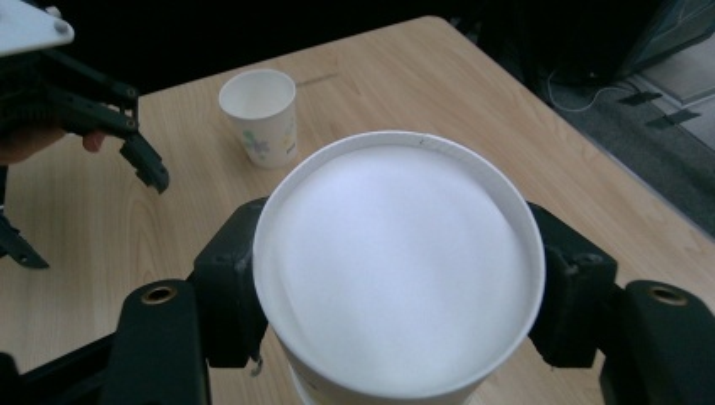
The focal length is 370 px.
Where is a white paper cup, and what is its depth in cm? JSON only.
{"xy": [257, 97], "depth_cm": 37.4}
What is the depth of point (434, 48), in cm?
51.7
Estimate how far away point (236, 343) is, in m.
0.07
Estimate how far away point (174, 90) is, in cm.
47.2
